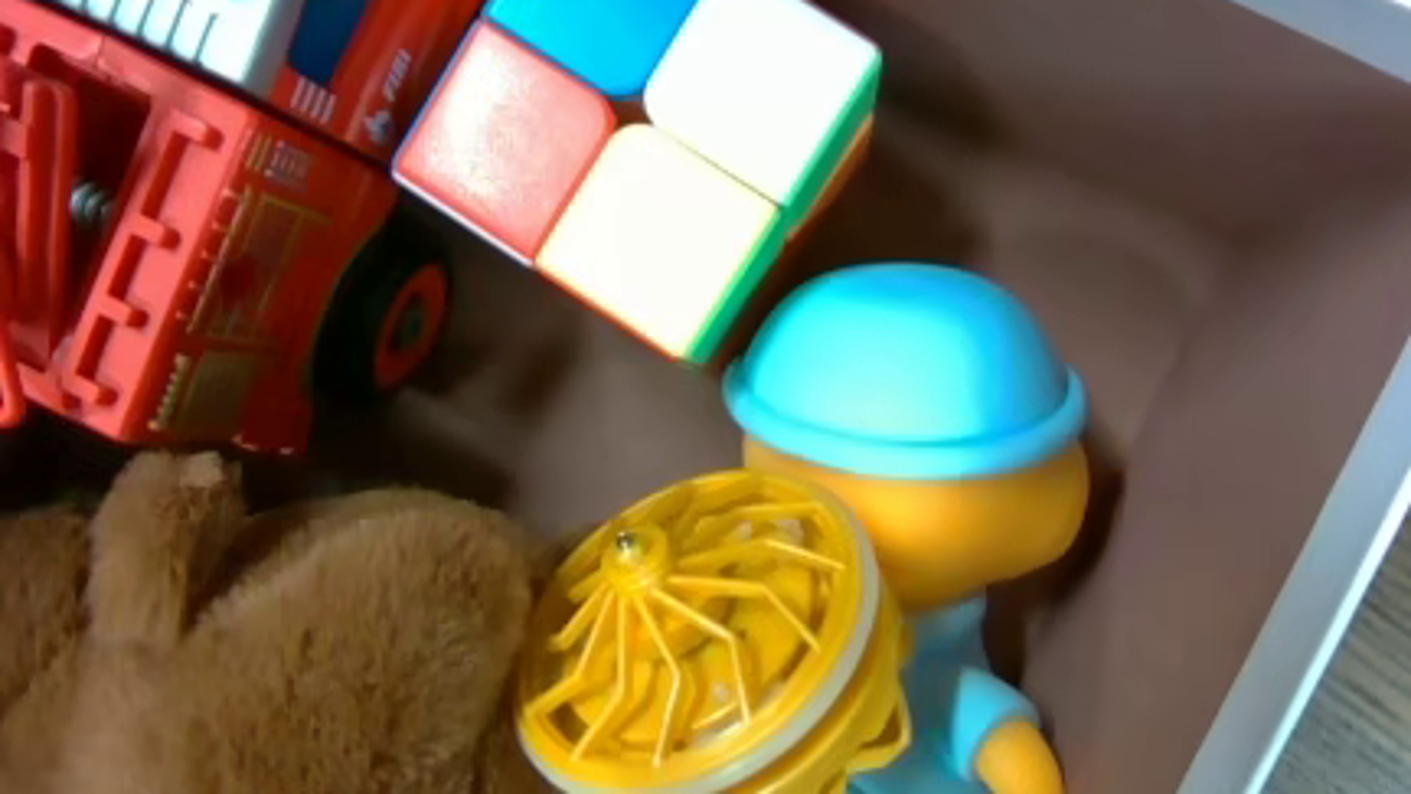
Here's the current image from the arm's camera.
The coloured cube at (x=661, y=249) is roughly twenty-seven millimetres across.
